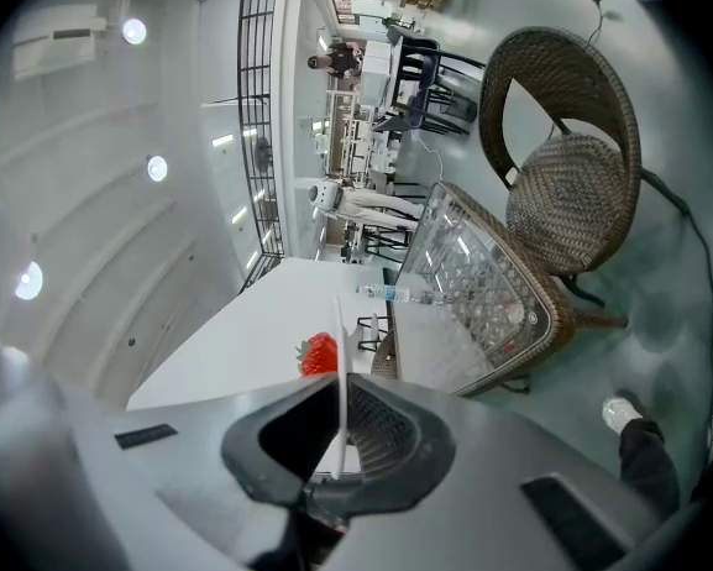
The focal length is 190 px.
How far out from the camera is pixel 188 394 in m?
1.48

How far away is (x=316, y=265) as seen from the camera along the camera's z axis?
3357 mm

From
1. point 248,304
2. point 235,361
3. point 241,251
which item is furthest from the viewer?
point 241,251

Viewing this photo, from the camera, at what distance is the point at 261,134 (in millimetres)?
3249

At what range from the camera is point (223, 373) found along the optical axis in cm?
177.7

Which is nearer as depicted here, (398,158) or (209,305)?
(398,158)

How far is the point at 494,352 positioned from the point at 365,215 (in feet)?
6.44

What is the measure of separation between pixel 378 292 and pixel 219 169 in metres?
6.46

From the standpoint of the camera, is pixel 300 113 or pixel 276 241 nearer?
pixel 300 113

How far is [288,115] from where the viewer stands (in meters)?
2.71

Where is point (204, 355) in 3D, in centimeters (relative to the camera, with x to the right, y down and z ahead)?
(-187.9, 89.4, 186.0)

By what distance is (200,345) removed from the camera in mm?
1931

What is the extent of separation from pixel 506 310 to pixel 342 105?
4.64 m

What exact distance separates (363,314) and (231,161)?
20.749 ft

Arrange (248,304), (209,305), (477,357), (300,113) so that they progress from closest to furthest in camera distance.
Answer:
(477,357)
(248,304)
(300,113)
(209,305)

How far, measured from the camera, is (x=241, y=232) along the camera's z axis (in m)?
6.21

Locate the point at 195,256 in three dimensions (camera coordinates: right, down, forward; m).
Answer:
(-4.591, -0.801, 4.284)

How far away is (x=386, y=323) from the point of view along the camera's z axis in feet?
8.46

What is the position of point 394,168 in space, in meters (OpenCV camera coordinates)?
(0.834, -2.463, 3.533)

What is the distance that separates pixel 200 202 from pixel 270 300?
4.16m

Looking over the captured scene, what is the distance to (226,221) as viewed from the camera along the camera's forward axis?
17.156 ft

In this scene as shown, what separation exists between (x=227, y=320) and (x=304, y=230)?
3792 mm

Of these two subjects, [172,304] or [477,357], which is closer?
[477,357]
